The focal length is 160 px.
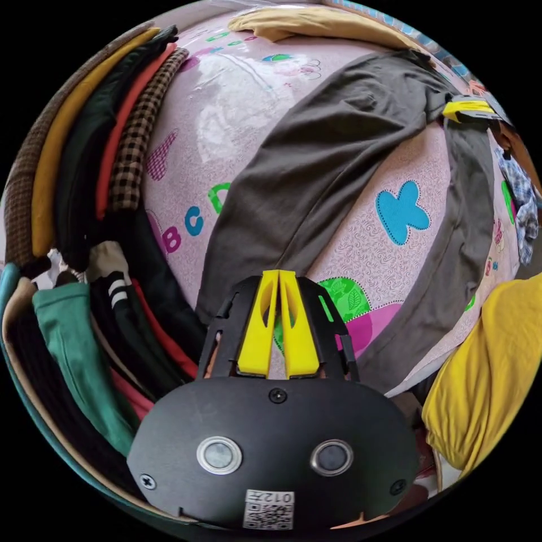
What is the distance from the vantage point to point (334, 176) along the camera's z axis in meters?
0.168

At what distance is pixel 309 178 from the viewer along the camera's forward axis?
6.85 inches

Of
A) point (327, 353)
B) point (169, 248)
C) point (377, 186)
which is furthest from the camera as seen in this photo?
point (169, 248)

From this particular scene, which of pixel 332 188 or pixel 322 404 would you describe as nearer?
pixel 322 404

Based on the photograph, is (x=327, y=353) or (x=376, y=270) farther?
(x=376, y=270)

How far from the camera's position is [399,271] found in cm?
18.3

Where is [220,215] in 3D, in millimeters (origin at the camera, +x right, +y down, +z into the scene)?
(-70, -81, 199)

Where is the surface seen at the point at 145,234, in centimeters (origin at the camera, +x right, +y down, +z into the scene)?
(-22.7, -7.4, 22.5)

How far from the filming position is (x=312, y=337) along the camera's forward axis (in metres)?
0.075

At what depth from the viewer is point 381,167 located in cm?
16.1

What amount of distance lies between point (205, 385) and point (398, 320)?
25.7cm

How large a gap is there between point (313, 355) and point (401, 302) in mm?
211

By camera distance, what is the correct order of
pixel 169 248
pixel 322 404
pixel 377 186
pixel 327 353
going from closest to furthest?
pixel 322 404 < pixel 327 353 < pixel 377 186 < pixel 169 248

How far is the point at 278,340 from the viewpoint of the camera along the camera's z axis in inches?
9.32

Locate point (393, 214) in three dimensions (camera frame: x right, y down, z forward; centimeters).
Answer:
(16.6, -8.4, 17.1)

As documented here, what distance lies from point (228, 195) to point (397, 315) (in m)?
0.294

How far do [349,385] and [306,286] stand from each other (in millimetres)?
66

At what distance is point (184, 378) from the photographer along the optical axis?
0.723ft

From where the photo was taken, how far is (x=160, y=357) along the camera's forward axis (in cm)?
18.9

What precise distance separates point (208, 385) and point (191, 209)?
243mm

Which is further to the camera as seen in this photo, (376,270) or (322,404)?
(376,270)

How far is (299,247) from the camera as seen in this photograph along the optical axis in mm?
199

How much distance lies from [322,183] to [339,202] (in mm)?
31
